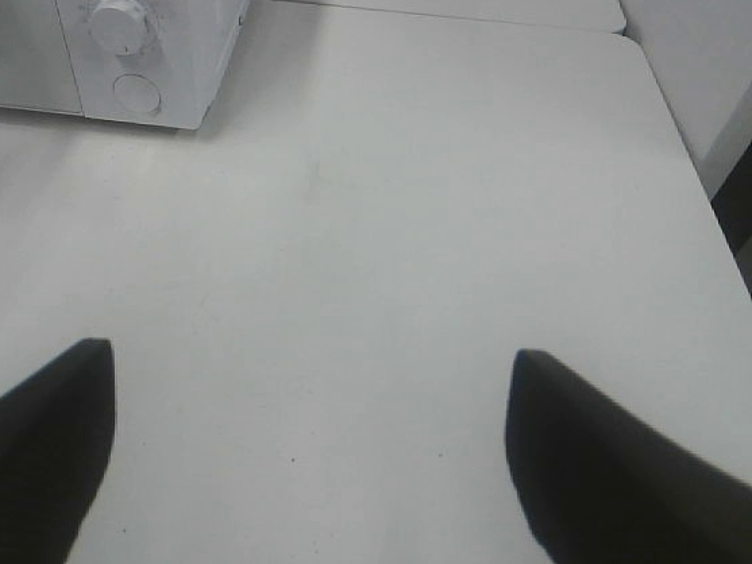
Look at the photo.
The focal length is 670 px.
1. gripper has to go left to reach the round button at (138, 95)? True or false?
True
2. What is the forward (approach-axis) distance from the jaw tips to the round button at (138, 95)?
409 millimeters
